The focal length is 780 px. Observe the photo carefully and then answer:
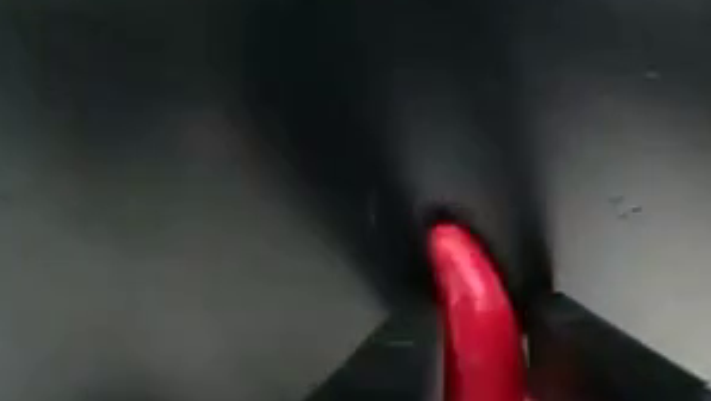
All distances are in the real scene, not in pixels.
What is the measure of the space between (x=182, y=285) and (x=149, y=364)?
0.052 ft

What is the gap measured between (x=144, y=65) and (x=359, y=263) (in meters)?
0.040

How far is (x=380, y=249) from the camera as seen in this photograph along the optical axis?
112mm

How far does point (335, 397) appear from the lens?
0.074 metres

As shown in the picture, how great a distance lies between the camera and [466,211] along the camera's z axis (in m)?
0.109

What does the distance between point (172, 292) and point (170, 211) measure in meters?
0.014

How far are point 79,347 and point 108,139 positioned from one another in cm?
3.5

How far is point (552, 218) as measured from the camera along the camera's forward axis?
0.358ft

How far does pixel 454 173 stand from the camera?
10.6 cm

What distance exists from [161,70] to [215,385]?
2.03 inches

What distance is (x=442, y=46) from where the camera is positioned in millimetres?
98

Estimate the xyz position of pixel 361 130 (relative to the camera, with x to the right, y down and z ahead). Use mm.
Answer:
(1, -9, 104)

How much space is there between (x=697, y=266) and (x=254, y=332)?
0.067m

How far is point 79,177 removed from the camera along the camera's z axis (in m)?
0.108

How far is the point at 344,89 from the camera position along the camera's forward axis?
3.97 inches

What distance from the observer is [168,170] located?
0.107 meters

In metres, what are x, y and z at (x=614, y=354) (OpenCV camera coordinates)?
(0.028, 0.016, 0.081)

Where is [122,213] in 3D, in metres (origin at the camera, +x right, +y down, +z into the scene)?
(-0.032, 0.002, 0.110)
